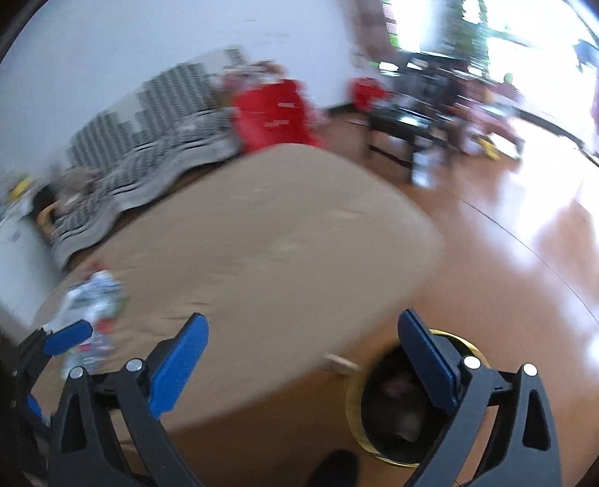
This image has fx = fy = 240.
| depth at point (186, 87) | 1.192 meters |
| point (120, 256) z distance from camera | 0.436 meters |
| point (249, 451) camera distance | 0.461 meters |
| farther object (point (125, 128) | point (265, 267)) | point (125, 128) |
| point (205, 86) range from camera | 1.235 meters |
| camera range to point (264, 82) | 1.114 meters |
